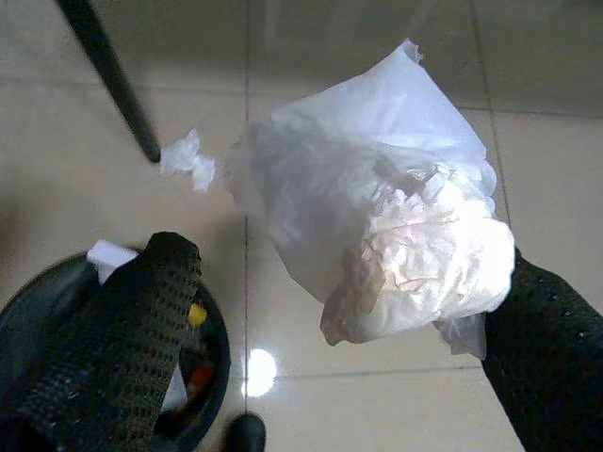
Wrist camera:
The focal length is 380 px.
> Tell me which of the crumpled white plastic bag seen at (377, 226) and the spot at pixel (358, 420) is more distant from the lens. Return JSON.
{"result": "spot at pixel (358, 420)"}
> Tell me which of the spot at pixel (400, 359) and the spot at pixel (527, 274) is more distant from the lens. Return JSON.
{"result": "spot at pixel (400, 359)"}
> Tell me which of the spot at pixel (366, 413) and the spot at pixel (337, 91) is more distant from the lens. Return JSON.
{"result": "spot at pixel (366, 413)"}
> Tell me which of the spot at pixel (138, 142) and the spot at pixel (422, 204) is more distant from the lens. Return JSON.
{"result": "spot at pixel (138, 142)"}
